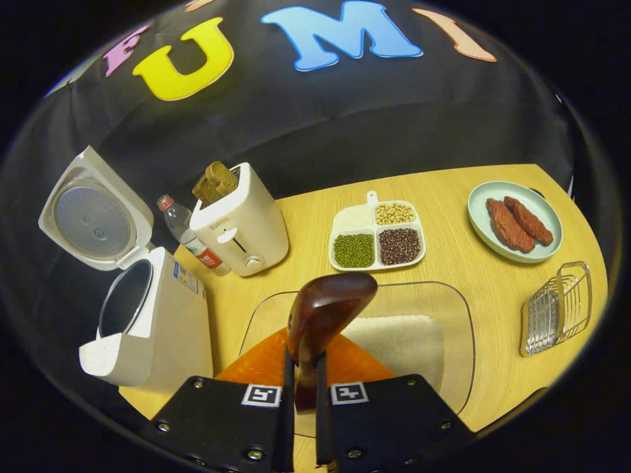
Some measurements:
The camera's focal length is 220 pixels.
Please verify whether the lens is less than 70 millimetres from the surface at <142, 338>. no
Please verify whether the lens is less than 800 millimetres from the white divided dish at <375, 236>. yes
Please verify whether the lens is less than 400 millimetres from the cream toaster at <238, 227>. yes
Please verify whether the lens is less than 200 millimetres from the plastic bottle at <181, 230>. no
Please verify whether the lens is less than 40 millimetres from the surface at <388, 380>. no
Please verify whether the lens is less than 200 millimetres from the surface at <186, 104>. no
